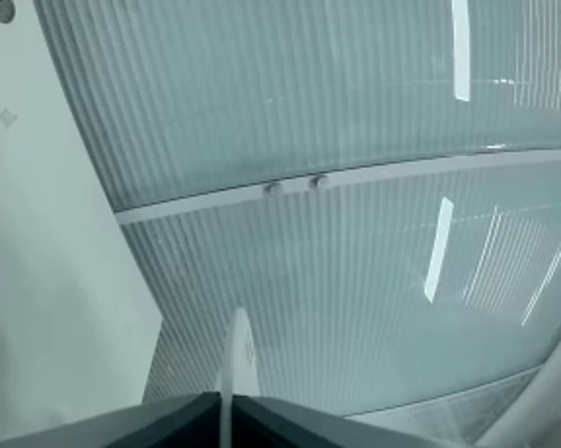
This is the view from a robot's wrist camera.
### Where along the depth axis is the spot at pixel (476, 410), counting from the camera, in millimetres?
1354 mm

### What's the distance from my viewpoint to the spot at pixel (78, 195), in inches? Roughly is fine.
16 in

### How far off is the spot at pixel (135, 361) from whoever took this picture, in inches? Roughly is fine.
19 in

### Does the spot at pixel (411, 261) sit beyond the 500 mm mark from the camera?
yes

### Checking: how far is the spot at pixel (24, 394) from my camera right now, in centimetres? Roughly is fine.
22 cm

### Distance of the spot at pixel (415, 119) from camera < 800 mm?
yes

